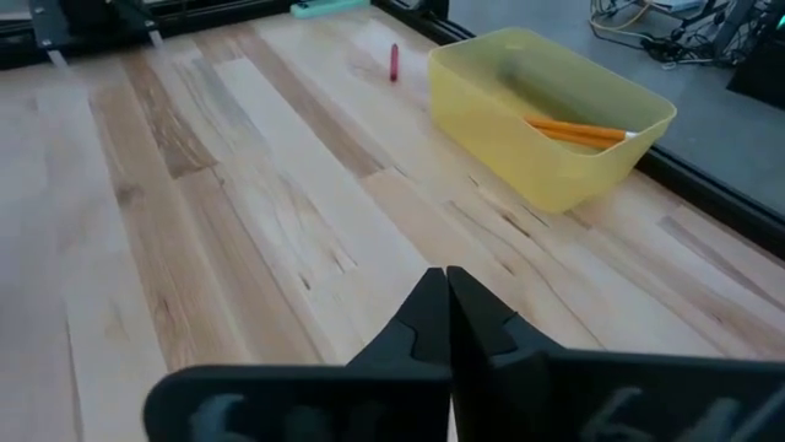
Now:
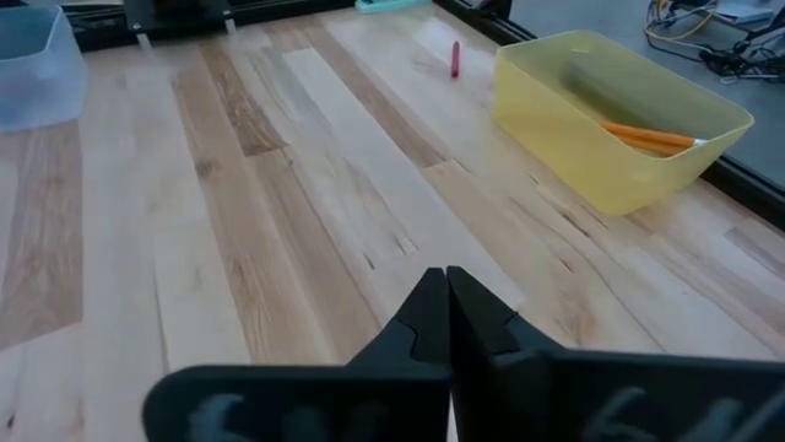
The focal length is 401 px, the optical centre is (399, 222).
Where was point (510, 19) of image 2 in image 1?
[449, 18]
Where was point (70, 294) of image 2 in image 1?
out of view
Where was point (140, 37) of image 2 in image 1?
[52, 54]
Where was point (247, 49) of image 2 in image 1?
[175, 62]
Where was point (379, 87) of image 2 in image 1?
[315, 95]
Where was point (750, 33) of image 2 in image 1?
[684, 21]
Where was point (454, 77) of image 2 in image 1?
[393, 81]
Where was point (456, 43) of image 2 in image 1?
[395, 45]
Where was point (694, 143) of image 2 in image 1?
[625, 136]
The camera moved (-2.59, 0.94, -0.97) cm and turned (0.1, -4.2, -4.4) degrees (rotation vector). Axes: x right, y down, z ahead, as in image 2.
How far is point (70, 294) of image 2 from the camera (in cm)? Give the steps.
Match in image 1: out of view, so can't triangulate
Depth by eye ≈ 26.4 cm
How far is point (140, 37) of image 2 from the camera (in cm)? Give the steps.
Match in image 1: (52, 54)
Lens distortion: small
Corrected for the turn = (52, 54) rotated by (-0.1, 4.2, 4.4) degrees = (113, 41)
Parallax in x = 113 - 140 = -27 px
Pixels from centre = 113 - 399 = -286 px
Depth = (focal length × move right - pixels from centre × move ahead) / parallax = (401 × (-2.59) - (-286) × (-0.97)) / (-27) = (-1038.59 - 277.42) / (-27) = -1316.01 / (-27) = 48.7 cm
